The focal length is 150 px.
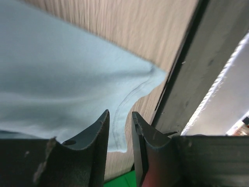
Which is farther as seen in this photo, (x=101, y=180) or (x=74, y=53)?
(x=74, y=53)

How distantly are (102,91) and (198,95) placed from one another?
212mm

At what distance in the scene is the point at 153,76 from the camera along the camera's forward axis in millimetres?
194

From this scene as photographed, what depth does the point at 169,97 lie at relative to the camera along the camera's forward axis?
26.2 cm

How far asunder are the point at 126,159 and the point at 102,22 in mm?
319

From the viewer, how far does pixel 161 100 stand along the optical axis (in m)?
0.265

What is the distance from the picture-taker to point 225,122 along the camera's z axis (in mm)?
537

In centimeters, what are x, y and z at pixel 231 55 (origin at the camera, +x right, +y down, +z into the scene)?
(18.0, -6.6, 25.6)

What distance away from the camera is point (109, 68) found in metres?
0.165

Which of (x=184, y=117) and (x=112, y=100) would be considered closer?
(x=112, y=100)

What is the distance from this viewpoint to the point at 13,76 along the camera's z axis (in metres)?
0.128

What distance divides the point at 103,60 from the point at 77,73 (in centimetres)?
2.9

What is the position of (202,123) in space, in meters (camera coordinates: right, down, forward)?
(0.215, 0.080, 0.422)

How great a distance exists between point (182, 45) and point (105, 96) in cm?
12.0

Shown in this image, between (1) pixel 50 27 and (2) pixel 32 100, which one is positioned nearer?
(1) pixel 50 27

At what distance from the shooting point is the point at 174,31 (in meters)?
0.174

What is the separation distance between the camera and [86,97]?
175 mm
